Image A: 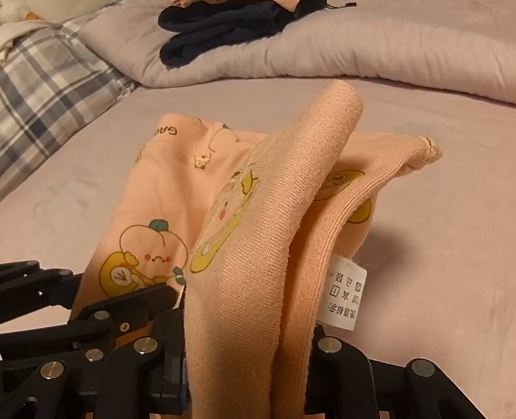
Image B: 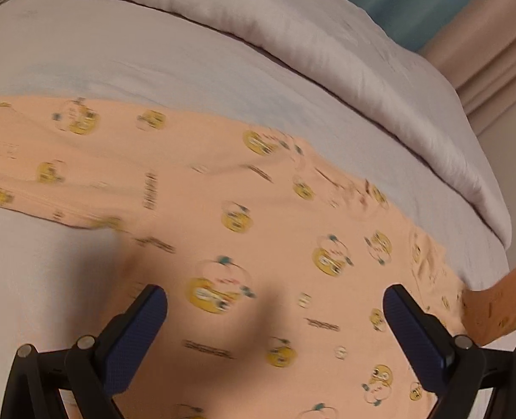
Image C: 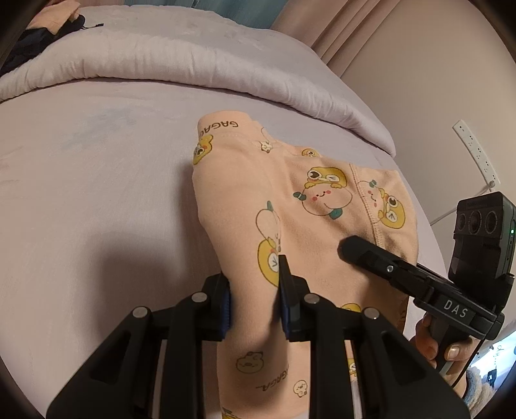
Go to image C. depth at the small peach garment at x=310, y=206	16 cm
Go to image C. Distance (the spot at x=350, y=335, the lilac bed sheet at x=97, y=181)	21 cm
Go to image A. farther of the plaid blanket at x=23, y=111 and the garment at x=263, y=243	the plaid blanket
